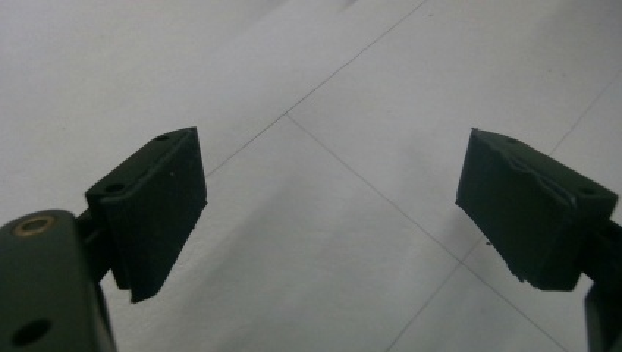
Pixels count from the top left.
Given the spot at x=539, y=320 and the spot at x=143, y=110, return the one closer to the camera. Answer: the spot at x=539, y=320
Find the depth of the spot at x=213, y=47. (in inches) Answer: ~6.5 inches
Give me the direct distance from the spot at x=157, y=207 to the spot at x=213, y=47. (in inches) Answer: ~4.7 inches
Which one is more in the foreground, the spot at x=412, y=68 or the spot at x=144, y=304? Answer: the spot at x=144, y=304
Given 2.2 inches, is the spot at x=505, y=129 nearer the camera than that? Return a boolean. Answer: false
